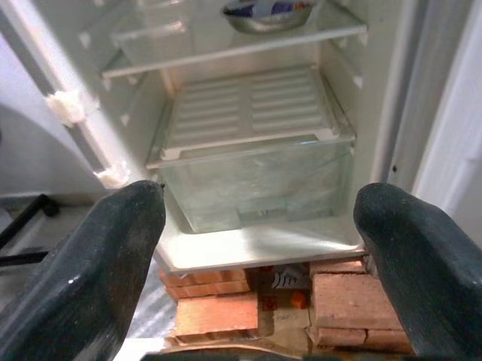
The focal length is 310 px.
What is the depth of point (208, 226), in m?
0.713
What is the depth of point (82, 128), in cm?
40.9
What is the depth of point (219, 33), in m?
0.456
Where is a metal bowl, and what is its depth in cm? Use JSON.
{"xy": [282, 22], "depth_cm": 42.8}
